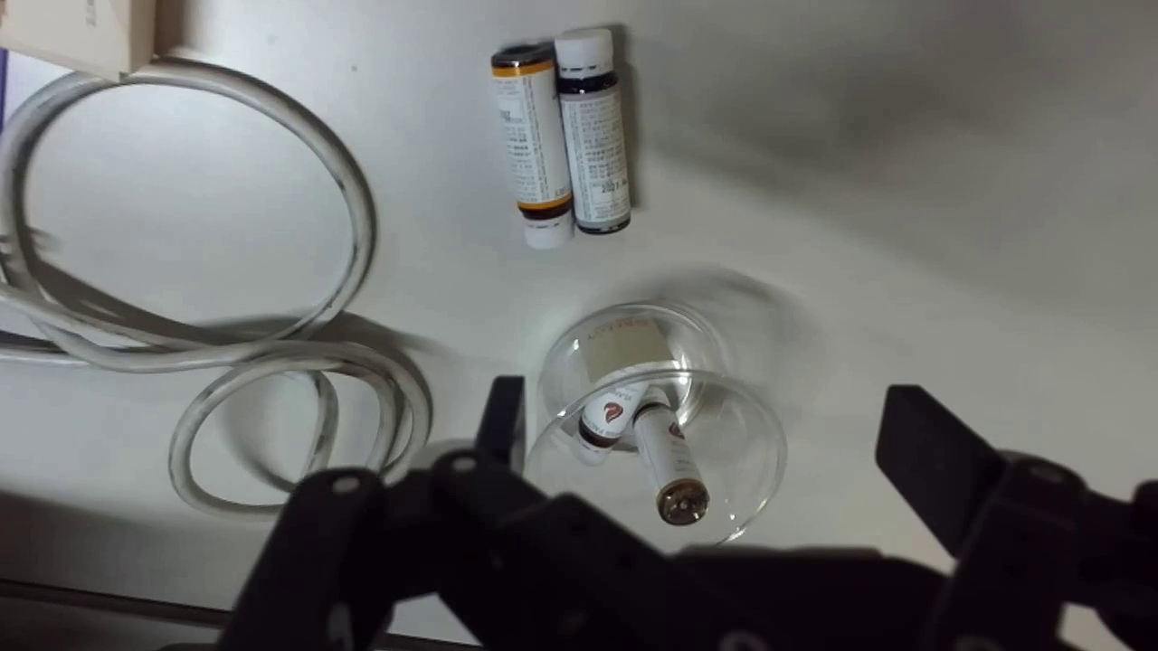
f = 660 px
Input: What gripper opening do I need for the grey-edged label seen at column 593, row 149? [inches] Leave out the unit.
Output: 0.9
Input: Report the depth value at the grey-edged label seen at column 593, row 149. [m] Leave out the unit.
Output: 0.264
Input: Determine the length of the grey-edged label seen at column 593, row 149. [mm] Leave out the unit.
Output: 54
